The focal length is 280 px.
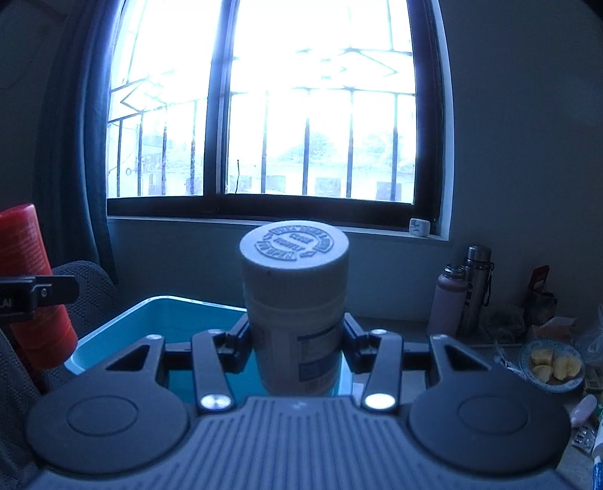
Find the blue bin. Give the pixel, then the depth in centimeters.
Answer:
[158,320], 40.5 centimeters

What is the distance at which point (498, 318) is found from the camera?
627 mm

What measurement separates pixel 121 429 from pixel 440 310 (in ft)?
2.274

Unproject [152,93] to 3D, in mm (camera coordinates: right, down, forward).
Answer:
(-624, -671, 915)

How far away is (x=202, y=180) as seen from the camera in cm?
94.1

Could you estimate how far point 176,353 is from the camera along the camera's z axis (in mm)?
84

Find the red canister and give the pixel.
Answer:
(25,248)

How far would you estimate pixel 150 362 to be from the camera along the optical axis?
67 millimetres

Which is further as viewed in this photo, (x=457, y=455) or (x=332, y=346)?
(x=332, y=346)

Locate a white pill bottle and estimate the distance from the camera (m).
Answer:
(296, 301), 0.093 m

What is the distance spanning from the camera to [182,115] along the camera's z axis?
907 mm

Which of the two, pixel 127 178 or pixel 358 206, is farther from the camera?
pixel 127 178

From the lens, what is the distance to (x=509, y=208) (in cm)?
60.5

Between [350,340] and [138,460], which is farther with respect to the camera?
[350,340]

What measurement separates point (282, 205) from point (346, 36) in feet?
2.103

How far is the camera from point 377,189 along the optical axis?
0.858 m

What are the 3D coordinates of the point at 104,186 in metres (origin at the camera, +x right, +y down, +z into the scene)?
(-0.718, -0.248, 0.823)

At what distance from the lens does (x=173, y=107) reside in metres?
0.908

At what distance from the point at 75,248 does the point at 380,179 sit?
109.4cm

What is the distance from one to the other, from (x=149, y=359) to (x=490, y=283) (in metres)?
0.770
